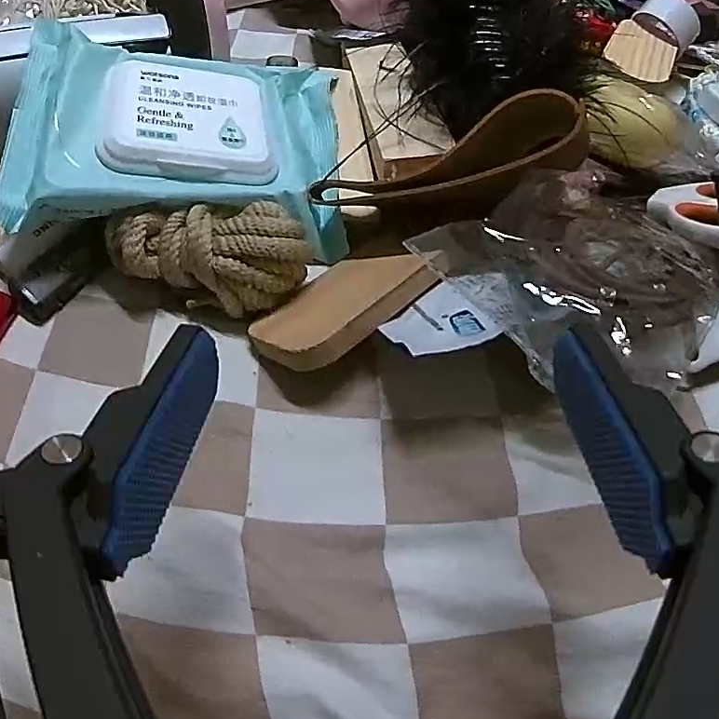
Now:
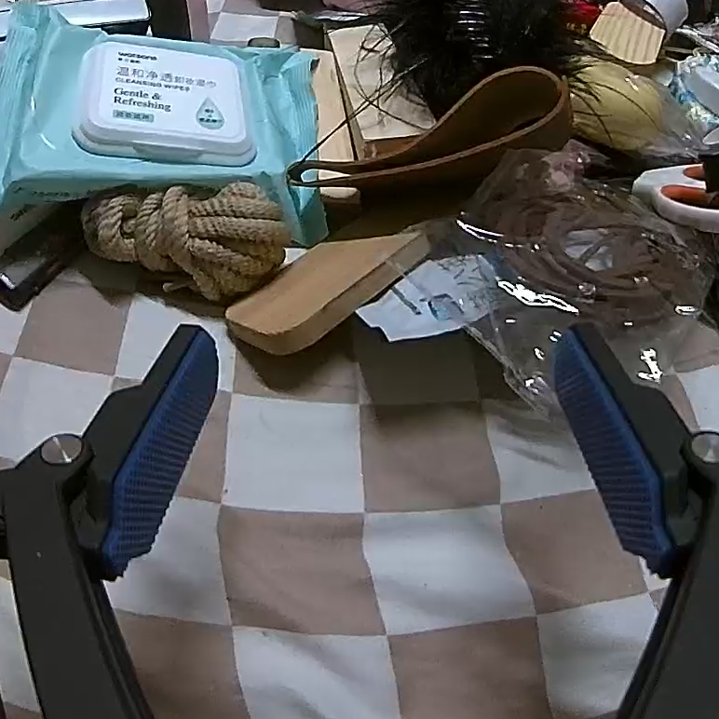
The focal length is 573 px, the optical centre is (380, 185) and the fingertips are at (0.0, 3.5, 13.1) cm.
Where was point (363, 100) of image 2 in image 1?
[383, 119]
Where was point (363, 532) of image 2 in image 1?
[385, 543]
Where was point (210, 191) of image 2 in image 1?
[233, 209]
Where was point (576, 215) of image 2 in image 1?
[594, 225]
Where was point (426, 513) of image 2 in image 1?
[445, 525]
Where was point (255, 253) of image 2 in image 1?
[278, 271]
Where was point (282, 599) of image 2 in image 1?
[305, 607]
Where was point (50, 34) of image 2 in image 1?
[73, 52]
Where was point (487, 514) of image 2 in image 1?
[505, 526]
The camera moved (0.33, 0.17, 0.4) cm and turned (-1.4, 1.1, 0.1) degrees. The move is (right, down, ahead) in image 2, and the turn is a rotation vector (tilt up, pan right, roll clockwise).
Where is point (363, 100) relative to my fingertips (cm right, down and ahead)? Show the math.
Same point in image 1: (383, 119)
Lens distortion: small
With the camera's turn undone = (383, 119) rotated by (1.4, -1.1, -0.1) degrees = (372, 105)
Parallax in x = 372 - 363 = 9 px, too small to triangulate
Depth ≈ 24.5 cm
Right of the camera = (x - centre x) × depth / focal length = (363 - 380) × 24.5 / 573 = -0.7 cm
Down from the camera = (y - centre y) × depth / focal length = (100 - 185) × 24.5 / 573 = -3.6 cm
Offset = (right, down, depth) - fingertips = (-0.7, -3.6, 24.5) - (0.0, 3.5, 13.1) = (-0.7, -7.1, 11.4) cm
If I closed now, would that point be between the fingertips? no
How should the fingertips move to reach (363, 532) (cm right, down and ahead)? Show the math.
Same point in image 1: (385, 543)
Lens distortion: too large to triangulate
Depth ≈ 13.3 cm
Right of the camera ≈ -0.5 cm
Down from the camera ≈ 9.3 cm
Offset = (right, down, depth) - fingertips = (-0.5, 9.3, 13.3) - (0.0, 3.5, 13.1) = (-0.5, 5.8, 0.2) cm
If I closed now, would that point be between the fingertips? no
